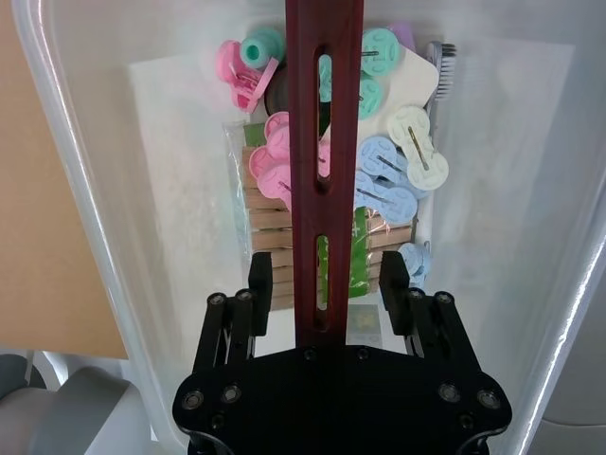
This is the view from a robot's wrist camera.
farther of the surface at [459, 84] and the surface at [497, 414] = The surface at [459, 84]
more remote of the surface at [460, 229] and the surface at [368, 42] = The surface at [460, 229]
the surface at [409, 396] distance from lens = 4.3 inches
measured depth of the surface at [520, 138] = 9.4 inches
